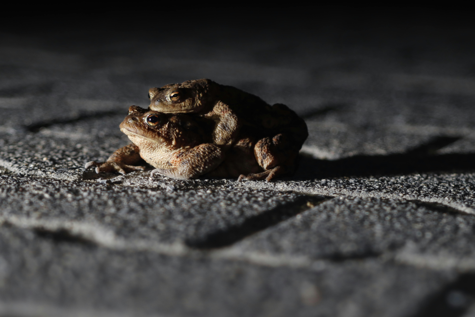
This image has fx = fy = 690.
Of the surface at x=177, y=153 and the surface at x=99, y=242, the camera is closer to the surface at x=99, y=242.
Measured from the camera, the pair of mating toads at x=209, y=134 is thirty-one centimetres away.
The z-distance from the camera to the surface at x=214, y=154 is thirty centimetres.
The pair of mating toads at x=209, y=134 and the surface at x=99, y=242 sit about nine centimetres from each other.
Measured from the camera, the surface at x=177, y=101 is thirty centimetres away.
